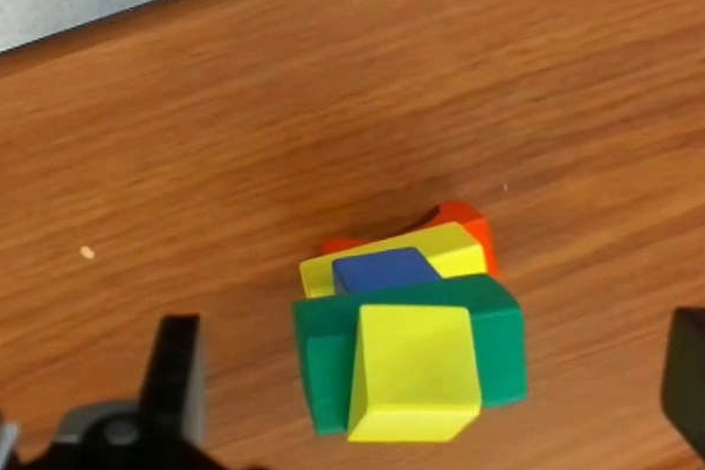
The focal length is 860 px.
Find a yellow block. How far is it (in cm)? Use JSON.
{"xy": [415, 379], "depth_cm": 21.8}
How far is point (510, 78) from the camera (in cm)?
32.7
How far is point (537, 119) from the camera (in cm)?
33.3
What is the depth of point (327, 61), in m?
0.316
